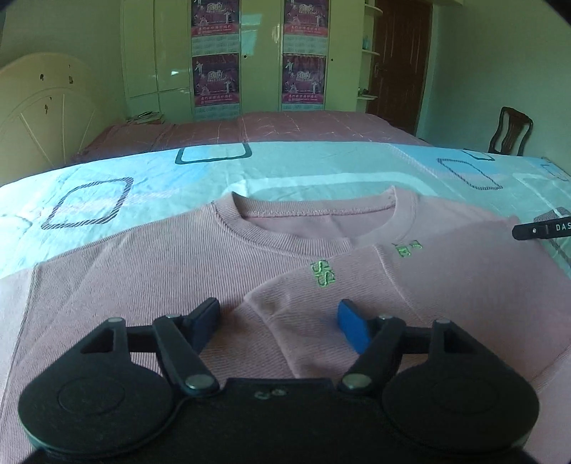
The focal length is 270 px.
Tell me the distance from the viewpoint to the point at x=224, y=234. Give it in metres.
0.207 m

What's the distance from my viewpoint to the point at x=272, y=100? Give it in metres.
2.102 m

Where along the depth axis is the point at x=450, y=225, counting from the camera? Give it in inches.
9.2 in

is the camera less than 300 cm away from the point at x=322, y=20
Yes

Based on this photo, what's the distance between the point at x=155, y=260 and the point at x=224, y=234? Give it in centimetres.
5.8 cm

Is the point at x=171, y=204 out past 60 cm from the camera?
No

